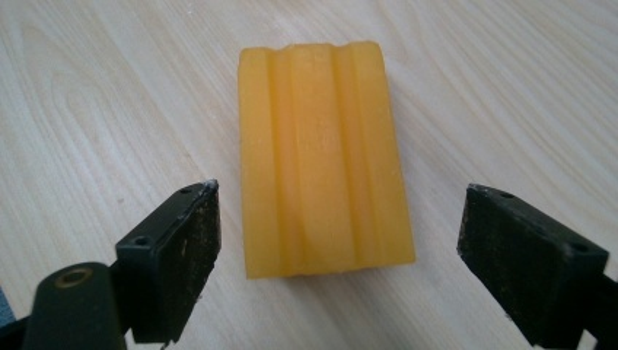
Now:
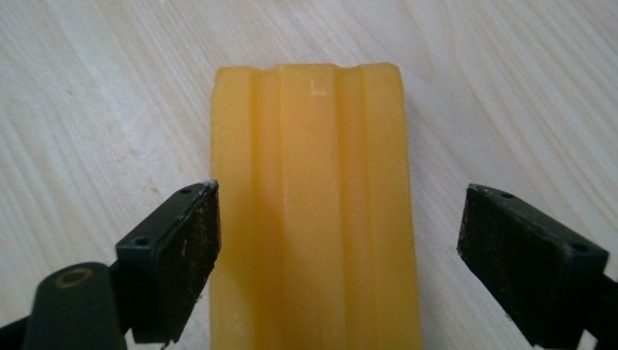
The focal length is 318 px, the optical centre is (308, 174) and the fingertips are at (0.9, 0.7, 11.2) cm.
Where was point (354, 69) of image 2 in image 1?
[345, 47]
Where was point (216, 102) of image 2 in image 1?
[240, 80]
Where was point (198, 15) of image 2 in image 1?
[219, 21]
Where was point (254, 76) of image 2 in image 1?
[269, 55]
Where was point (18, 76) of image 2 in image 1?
[75, 73]
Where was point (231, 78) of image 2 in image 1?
[251, 57]
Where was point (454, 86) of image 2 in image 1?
[424, 67]
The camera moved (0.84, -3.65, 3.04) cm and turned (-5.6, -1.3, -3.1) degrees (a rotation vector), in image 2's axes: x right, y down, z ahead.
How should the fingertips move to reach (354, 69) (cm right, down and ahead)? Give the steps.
Match in image 1: (345, 47)
Lens distortion: small
Without the rotation = (345, 47) rotated by (5.6, 1.3, 3.1) degrees = (362, 11)
Disparity in y = 11 - 69 = -58 px
Pixels from centre = 11 - 174 = -163 px
Depth = (focal length × move down - pixels from centre × move ahead) / disparity = (318 × (-3.65) - (-163) × 3.04) / (-58) = (-1160.7 - (-495.52)) / (-58) = -665.18 / (-58) = 11.5 cm
Right of the camera = (x - centre x) × depth / focal length = (354 - 308) × 11.5 / 318 = 1.7 cm
Down from the camera = (y - centre y) × depth / focal length = (69 - 174) × 11.5 / 318 = -3.8 cm
From the fingertips = (right, down, depth) - fingertips = (1.7, -3.8, 11.5) - (0.9, 0.7, 11.2) = (0.8, -4.5, 0.3) cm
Between the fingers? no
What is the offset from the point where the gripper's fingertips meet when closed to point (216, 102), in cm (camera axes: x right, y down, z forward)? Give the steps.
Match in image 1: (240, 80)
Lens distortion: small
Without the rotation = (240, 80) rotated by (5.6, 1.3, 3.1) degrees = (251, 42)
Disparity in y = 42 - 102 = -60 px
Pixels from centre = 42 - 174 = -132 px
Depth = (focal length × move down - pixels from centre × move ahead) / disparity = (318 × (-3.65) - (-132) × 3.04) / (-60) = (-1160.7 - (-401.28)) / (-60) = -759.42 / (-60) = 12.7 cm
Right of the camera = (x - centre x) × depth / focal length = (216 - 308) × 12.7 / 318 = -3.7 cm
Down from the camera = (y - centre y) × depth / focal length = (102 - 174) × 12.7 / 318 = -2.9 cm
From the fingertips = (right, down, depth) - fingertips = (-3.7, -2.9, 12.7) - (0.9, 0.7, 11.2) = (-4.6, -3.6, 1.5) cm
Between the fingers? no
